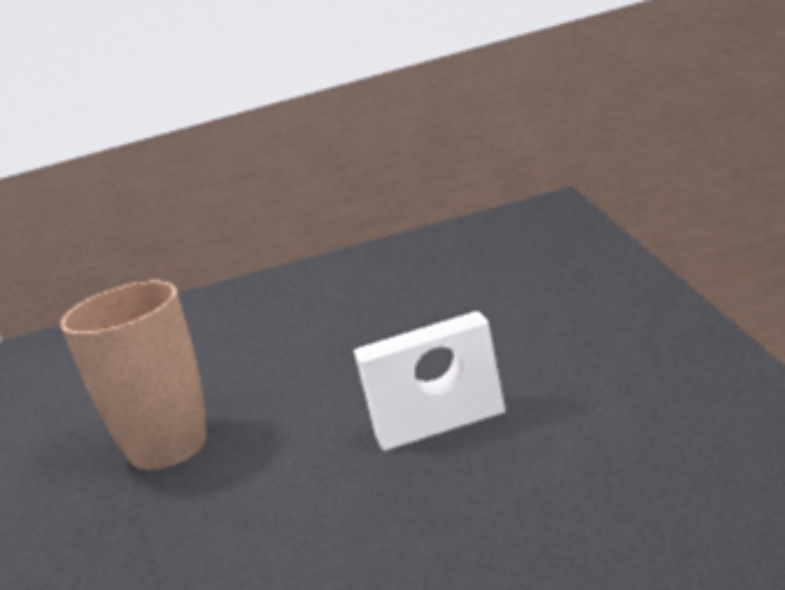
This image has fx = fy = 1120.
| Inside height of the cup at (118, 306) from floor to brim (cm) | 11.0 |
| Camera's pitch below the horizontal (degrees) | 22 |
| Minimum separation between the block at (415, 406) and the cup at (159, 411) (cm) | 12.1 |
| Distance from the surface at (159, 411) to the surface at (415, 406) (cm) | 17.4 |
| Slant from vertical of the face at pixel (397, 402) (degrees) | 0 |
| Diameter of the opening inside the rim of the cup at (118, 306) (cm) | 7.7 |
